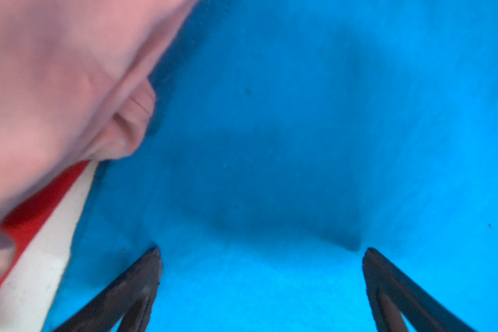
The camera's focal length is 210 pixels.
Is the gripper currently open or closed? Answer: The gripper is open, with its two fingers apart.
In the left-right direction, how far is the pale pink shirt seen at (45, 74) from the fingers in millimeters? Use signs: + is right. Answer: -44
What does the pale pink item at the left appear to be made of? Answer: Soft fabric
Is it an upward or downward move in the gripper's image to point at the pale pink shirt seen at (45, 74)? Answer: up
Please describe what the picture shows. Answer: A pale pink piece of cloth lies at the left, beside red and white strips, on a bright blue surface, with two dark gripper fingertips at the bottom edge.
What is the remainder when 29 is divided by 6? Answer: The remainder is 5
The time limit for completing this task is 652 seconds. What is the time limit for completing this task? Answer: The time limit is 652 seconds.
